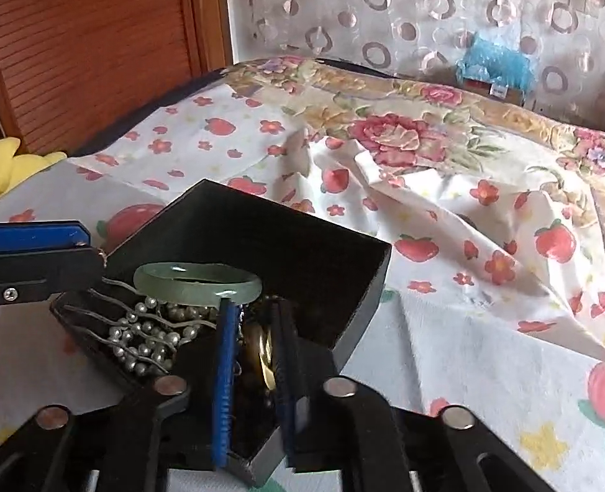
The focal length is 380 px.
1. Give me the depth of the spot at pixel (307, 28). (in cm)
185.0 centimeters
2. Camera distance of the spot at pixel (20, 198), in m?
0.325 meters
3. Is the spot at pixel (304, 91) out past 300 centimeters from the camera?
no
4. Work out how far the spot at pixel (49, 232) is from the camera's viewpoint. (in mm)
128 millimeters
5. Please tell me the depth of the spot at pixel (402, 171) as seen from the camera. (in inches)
31.9 inches
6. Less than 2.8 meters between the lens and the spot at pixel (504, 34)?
yes
